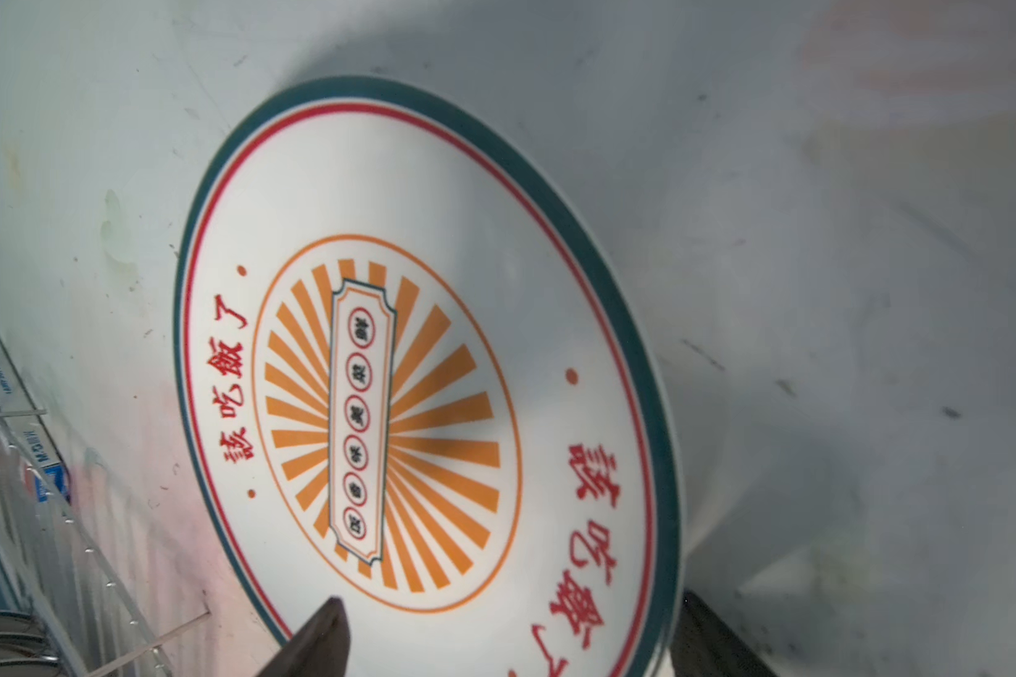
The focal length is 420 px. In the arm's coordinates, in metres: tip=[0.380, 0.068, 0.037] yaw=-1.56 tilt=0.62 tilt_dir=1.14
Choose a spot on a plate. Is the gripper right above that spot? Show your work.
Plate: pixel (418, 386)
Where the gripper would land: (528, 583)
Offset right in the picture: about -0.036 m
Offset up in the picture: about 0.042 m
Picture right, in the arm's axes = (cos(yaw), sin(yaw)) = (cos(-1.56), sin(-1.56)) = (0.011, -1.000)
Picture up, in the arm's axes = (-sin(yaw), cos(yaw)) = (1.000, 0.011)
Move = offset right * picture right + offset up * picture up = -0.036 * (0.011, -1.000) + 0.042 * (1.000, 0.011) = (0.042, 0.036) m
New position = tip + move = (0.380, 0.068) + (0.042, 0.036) = (0.422, 0.104) m
Length of the move = sqrt(0.042^2 + 0.036^2) = 0.055 m
Lined up (within 0.02 m)? 0.055 >= 0.02, so no
